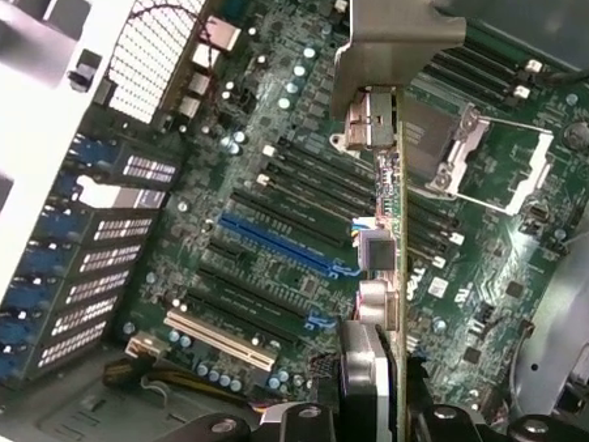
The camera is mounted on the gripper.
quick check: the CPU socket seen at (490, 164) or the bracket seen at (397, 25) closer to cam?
bracket

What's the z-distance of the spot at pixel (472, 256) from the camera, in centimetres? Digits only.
37.4

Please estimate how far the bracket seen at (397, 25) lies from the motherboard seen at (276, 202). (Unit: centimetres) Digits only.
28.1

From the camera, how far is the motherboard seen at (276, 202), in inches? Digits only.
15.2

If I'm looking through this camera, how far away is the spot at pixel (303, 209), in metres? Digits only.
0.383

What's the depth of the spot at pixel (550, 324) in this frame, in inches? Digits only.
15.1

